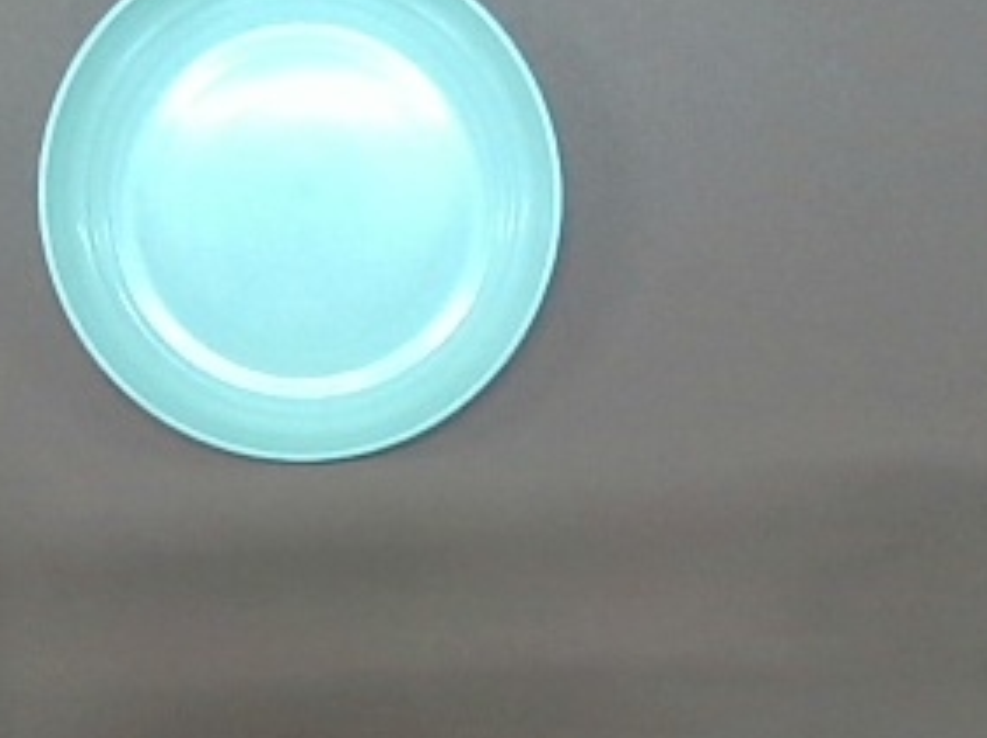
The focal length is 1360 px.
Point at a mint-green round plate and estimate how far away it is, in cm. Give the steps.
Position in the image: (302, 176)
Opposite edges: (112, 9), (484, 380)
Apparent size = sqrt((484 - 112)^2 + (380 - 9)^2) = 525 px
True size: about 19.6 cm
Distance from the camera = focal length * true size / apparent size = 1360 * 19.6 / 525 = 50.8 cm
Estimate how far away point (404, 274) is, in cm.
53.4
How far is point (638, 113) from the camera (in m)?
0.529
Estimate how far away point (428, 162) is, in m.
0.527
